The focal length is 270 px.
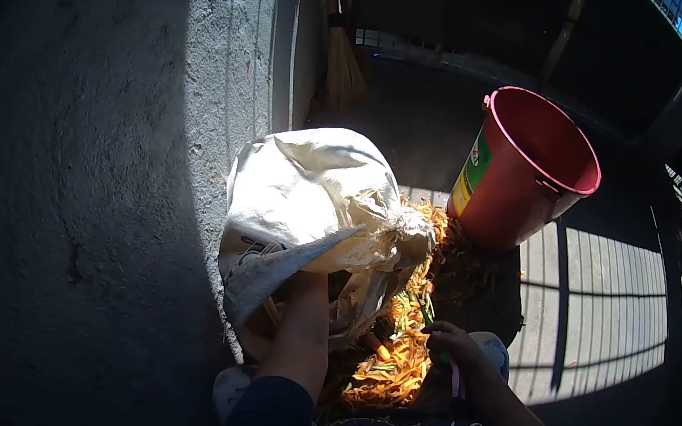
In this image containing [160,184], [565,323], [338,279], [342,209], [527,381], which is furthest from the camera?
[565,323]

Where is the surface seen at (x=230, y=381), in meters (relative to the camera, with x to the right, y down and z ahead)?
(-0.184, 0.271, 0.355)

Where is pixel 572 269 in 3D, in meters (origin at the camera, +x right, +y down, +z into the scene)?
(1.111, 0.242, 0.929)

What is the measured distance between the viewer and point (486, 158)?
28.38 inches

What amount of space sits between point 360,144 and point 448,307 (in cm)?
67.1

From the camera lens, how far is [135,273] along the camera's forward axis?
33.0 centimetres

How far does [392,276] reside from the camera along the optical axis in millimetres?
636

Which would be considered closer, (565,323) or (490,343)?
(490,343)

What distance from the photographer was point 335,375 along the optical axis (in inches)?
28.49

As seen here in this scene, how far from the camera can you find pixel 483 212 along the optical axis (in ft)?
2.783

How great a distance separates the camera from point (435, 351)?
39.9 cm

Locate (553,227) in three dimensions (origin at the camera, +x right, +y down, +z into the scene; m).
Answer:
(1.051, 0.047, 1.046)

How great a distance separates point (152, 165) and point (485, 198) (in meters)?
0.887

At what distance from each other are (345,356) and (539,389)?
2.787 feet

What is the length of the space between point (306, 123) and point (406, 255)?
0.990 m

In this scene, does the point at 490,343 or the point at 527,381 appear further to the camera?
the point at 527,381

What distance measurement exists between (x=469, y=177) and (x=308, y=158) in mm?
565

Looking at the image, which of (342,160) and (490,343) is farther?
(342,160)

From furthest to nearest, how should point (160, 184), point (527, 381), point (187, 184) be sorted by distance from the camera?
1. point (527, 381)
2. point (187, 184)
3. point (160, 184)

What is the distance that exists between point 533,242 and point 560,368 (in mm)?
590

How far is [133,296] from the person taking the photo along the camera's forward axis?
32.4 cm

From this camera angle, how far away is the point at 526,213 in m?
0.742

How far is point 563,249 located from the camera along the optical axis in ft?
3.241
